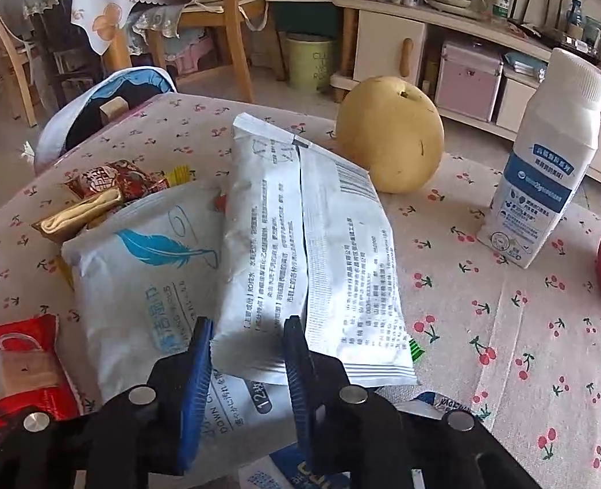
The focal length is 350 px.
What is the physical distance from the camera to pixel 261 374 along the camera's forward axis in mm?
124

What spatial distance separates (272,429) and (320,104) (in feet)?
4.552

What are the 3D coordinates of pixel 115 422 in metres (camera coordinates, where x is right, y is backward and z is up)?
(-0.038, -0.061, -0.038)

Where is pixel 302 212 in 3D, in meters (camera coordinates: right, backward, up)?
(0.001, -0.148, 0.013)

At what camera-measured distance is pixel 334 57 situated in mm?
1306

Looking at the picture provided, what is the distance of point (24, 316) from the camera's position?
168 millimetres

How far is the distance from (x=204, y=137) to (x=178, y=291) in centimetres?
20.6

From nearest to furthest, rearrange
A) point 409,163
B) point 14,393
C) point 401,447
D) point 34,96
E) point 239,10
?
point 401,447, point 14,393, point 409,163, point 239,10, point 34,96

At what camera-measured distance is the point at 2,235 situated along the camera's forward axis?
21.7cm

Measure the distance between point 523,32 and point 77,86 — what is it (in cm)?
194.2

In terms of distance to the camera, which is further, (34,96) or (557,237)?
(34,96)

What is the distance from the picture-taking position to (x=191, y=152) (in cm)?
29.0

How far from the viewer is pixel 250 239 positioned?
133 mm

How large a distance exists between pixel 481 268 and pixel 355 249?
4.30 inches

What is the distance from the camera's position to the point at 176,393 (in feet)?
0.247

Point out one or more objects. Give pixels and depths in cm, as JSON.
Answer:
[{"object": "yellow pear", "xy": [392, 141], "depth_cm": 21.4}, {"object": "blue feather", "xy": [153, 248], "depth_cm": 15.4}, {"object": "white bottle", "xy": [550, 164], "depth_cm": 15.9}, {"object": "white printed packet", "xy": [308, 262], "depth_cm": 13.7}]

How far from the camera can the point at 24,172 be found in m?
1.147

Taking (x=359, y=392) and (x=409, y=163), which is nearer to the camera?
(x=359, y=392)
